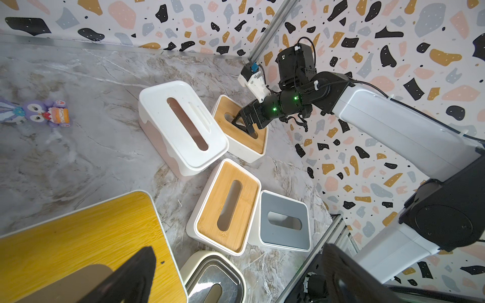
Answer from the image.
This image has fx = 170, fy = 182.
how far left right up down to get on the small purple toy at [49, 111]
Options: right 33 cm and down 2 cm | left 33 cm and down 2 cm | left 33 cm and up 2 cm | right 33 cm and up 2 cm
left 33 cm and up 2 cm
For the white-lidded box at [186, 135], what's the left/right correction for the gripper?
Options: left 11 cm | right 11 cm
left 11 cm
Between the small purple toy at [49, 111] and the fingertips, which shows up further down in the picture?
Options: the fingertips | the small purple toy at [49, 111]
the fingertips
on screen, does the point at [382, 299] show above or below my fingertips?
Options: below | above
below
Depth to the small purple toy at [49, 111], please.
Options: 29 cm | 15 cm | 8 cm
29 cm
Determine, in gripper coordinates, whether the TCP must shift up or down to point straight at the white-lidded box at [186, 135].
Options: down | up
down
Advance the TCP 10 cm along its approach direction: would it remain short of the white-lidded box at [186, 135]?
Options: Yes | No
Yes
